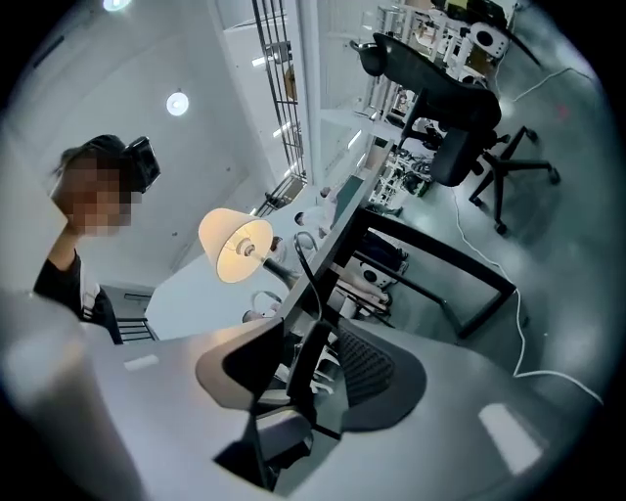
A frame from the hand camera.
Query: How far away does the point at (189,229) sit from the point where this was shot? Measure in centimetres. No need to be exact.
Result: 488
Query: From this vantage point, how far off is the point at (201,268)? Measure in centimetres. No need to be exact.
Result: 239
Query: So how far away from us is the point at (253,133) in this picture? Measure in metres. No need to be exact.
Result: 3.82
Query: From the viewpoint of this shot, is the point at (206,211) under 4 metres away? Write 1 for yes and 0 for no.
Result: 0
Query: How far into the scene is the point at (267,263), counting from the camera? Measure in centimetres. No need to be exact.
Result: 38
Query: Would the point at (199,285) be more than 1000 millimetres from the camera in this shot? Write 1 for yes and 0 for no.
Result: 1
